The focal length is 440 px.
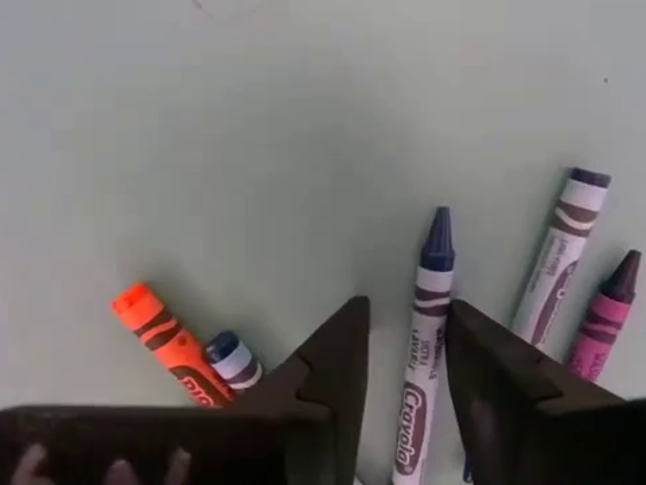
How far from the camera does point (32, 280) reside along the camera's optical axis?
0.096 metres

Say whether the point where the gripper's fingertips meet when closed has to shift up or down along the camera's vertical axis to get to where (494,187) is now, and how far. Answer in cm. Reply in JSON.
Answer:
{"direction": "up", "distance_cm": 3.1}

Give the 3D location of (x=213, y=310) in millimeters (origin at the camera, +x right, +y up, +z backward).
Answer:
(-24, -15, -99)

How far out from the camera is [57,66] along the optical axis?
0.084m

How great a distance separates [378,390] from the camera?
106 mm

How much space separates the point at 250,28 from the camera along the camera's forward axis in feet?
0.270

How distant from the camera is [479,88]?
0.085 metres

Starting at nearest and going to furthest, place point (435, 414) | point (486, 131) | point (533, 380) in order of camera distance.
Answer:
1. point (533, 380)
2. point (486, 131)
3. point (435, 414)

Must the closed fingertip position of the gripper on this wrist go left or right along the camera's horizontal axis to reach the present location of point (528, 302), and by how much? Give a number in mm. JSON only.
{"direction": "right", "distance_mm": 28}

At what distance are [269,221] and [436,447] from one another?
0.245 feet

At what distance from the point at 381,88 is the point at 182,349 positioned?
0.070 m

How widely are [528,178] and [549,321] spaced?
34 millimetres

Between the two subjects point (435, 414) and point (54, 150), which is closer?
point (54, 150)

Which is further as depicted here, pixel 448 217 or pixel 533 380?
pixel 448 217

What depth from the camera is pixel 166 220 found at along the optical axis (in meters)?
0.093

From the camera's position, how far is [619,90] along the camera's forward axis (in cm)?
8.5

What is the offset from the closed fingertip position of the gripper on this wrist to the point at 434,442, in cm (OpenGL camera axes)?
(1.0, -3.4, -0.5)

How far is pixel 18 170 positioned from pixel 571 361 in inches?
5.05

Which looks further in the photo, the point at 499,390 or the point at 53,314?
the point at 53,314

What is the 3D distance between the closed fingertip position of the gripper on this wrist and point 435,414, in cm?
2.7

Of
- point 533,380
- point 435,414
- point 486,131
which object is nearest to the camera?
point 533,380

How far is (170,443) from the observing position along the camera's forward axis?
36 mm

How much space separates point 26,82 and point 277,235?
0.054 meters

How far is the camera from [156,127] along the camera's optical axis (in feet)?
0.287

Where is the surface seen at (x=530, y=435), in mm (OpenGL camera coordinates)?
(31, -29, -63)

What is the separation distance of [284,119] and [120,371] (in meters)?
0.068

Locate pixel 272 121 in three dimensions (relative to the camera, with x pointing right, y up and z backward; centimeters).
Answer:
(-1.0, 2.4, -8.7)
